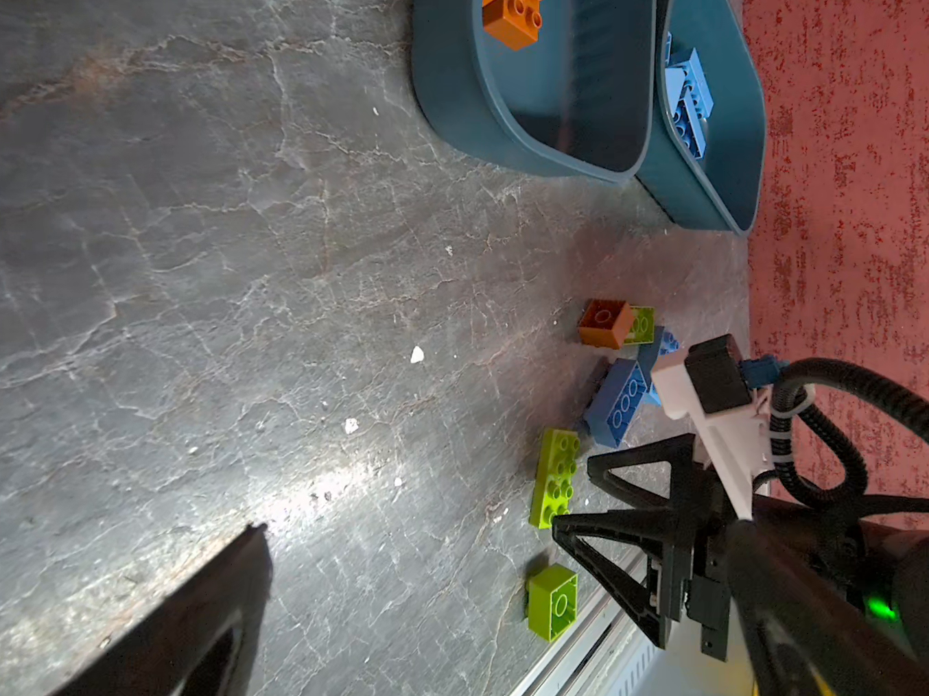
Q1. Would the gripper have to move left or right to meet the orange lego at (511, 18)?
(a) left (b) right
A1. (b)

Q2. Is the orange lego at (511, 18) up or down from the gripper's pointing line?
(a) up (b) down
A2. (a)

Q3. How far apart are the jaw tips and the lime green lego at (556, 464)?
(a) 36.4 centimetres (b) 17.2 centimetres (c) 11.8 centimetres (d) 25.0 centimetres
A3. (d)

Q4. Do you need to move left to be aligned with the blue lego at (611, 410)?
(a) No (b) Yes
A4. (a)

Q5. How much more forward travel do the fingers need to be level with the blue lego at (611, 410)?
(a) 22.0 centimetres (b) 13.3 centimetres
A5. (a)

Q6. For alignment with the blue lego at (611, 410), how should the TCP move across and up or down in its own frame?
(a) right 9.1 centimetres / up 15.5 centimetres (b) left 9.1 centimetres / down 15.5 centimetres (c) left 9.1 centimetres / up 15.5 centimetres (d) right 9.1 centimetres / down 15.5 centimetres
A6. (d)

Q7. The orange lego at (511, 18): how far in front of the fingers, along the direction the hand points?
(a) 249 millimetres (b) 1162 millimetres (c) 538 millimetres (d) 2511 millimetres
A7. (a)

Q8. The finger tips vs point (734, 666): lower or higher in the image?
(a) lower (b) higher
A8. (b)

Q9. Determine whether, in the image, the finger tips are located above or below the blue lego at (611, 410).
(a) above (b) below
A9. (b)

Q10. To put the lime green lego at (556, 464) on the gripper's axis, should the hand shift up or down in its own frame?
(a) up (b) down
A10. (b)

